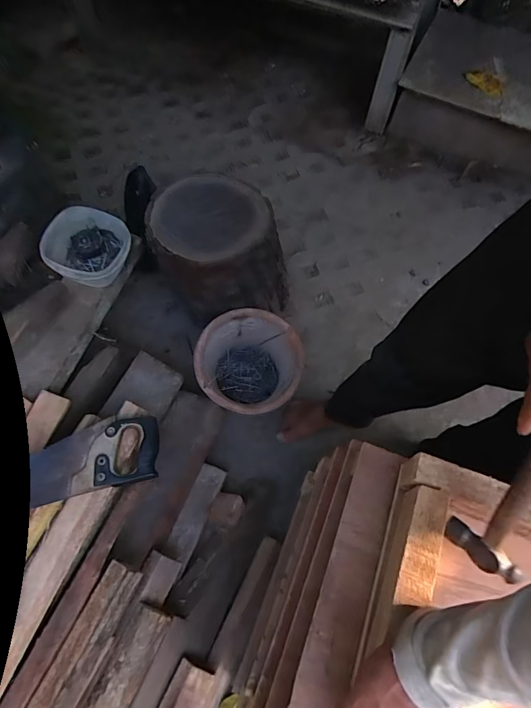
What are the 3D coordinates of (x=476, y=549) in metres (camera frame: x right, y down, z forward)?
(0.221, 0.204, 0.428)

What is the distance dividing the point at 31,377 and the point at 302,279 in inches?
31.46

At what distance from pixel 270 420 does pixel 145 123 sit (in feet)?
4.000

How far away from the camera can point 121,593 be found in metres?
0.681

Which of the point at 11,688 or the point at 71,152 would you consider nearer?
the point at 11,688

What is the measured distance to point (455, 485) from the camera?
0.460 metres

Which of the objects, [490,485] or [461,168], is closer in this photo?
[490,485]

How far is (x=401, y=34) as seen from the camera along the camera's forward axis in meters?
1.260

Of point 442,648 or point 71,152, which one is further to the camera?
point 71,152

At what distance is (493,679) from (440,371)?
1.382ft

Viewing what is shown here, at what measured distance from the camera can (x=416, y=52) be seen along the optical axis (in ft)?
4.877

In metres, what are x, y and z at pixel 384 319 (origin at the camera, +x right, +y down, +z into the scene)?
(0.353, -0.101, 1.212)

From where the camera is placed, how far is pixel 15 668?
2.024 ft

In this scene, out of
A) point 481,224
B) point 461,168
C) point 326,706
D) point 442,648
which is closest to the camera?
point 442,648

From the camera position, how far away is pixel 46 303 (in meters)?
0.824

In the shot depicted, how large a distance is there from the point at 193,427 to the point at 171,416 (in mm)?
64

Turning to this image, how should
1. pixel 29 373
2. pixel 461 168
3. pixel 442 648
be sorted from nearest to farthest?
pixel 442 648 < pixel 29 373 < pixel 461 168

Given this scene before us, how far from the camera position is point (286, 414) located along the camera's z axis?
1.069m

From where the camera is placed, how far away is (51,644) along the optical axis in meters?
0.651

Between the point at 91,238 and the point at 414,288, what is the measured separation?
0.903 metres

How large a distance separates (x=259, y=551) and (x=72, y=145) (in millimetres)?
1463

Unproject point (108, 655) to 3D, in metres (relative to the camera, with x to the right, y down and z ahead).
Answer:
(-0.267, 0.512, 0.694)

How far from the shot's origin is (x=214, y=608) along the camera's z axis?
82.2cm
